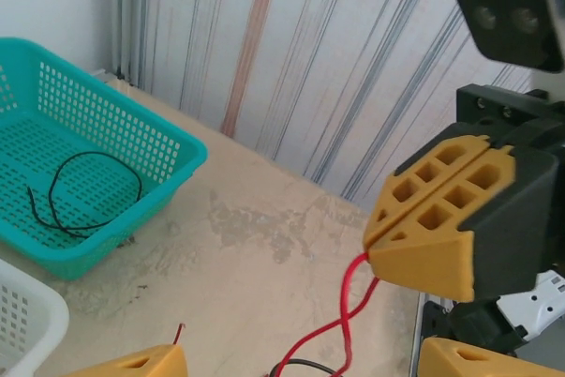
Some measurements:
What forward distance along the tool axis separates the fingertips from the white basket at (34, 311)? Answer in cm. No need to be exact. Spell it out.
Eighteen centimetres

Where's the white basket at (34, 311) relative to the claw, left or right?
Left

